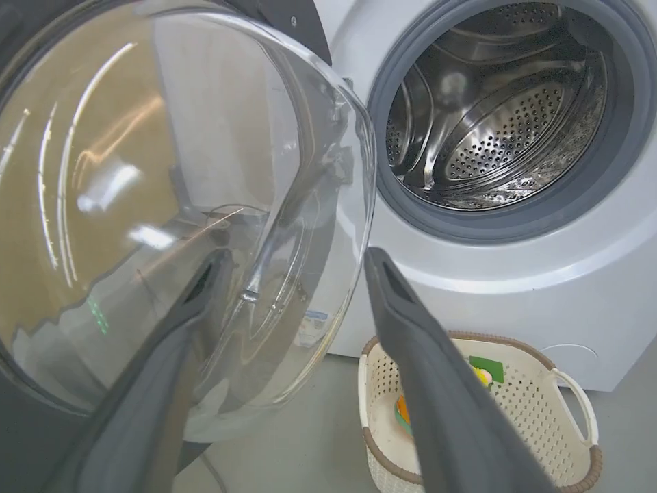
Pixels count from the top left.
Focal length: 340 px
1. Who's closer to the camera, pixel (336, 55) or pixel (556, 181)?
pixel (336, 55)
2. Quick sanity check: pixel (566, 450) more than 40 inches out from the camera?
no
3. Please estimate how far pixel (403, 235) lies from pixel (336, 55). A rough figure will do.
about 11 inches
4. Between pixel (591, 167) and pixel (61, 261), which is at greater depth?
pixel (591, 167)
